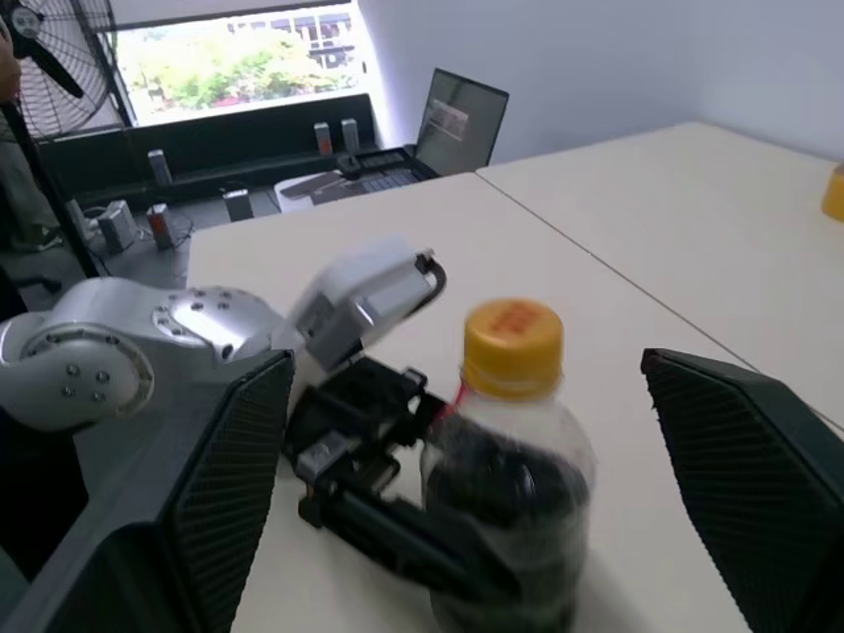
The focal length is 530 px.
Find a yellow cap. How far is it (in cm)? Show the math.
Pixel: (514, 335)
Opposite edges: (464, 347), (561, 351)
Size in pixels = sqrt((561 - 464)**2 + (351 - 347)**2) = 97 px
Physical size ~ 3.0 cm
Distance = focal length * physical size / size in pixels = 530 * 3.0 / 97 = 16.4 cm
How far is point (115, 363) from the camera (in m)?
0.239
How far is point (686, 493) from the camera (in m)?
0.090
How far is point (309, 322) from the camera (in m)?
0.204
